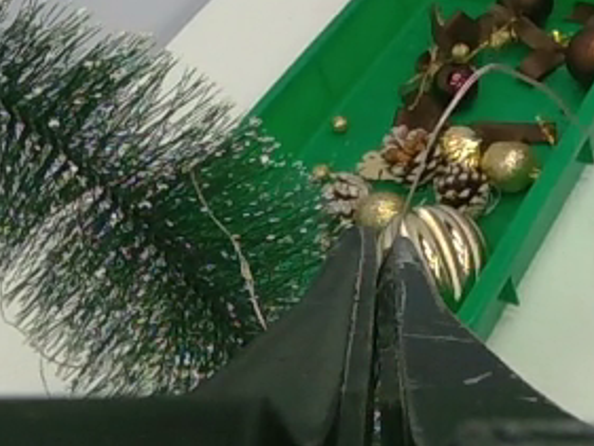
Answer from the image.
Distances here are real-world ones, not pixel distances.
dist point (x=187, y=269) to point (x=282, y=15) - 24 inches
dist point (x=297, y=43) to point (x=537, y=64) - 10 inches
dist point (x=258, y=261) to point (x=151, y=411) - 9 inches
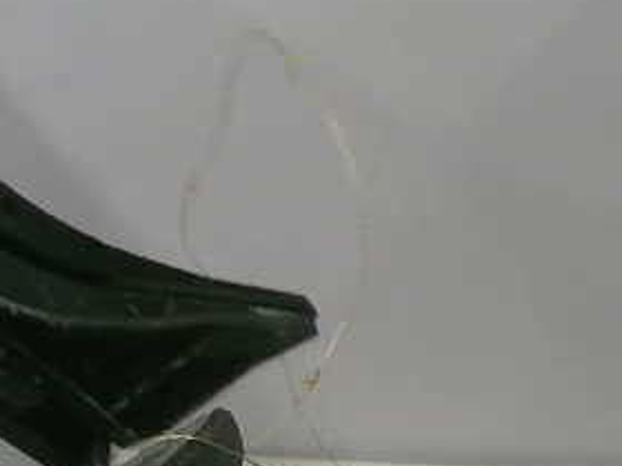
dist point (x=432, y=76) to point (x=594, y=429) - 16 inches
dist point (x=389, y=152) to point (x=3, y=32) - 17 inches
dist point (x=347, y=56) to point (x=38, y=438) - 22 inches
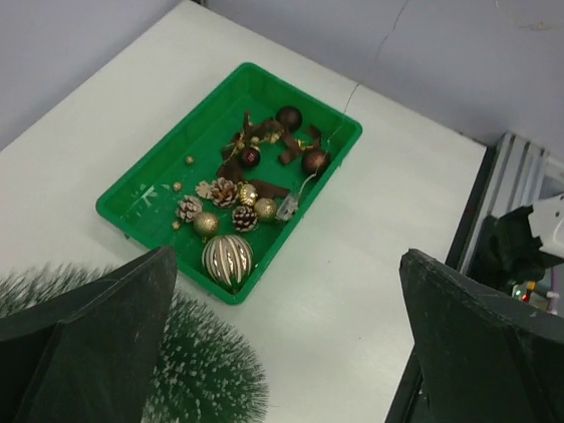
dist point (x=499, y=180) to point (x=323, y=70) - 16 inches
dist point (x=455, y=2) to point (x=75, y=323) - 30 inches
dist point (x=198, y=217) to point (x=555, y=205) - 18 inches
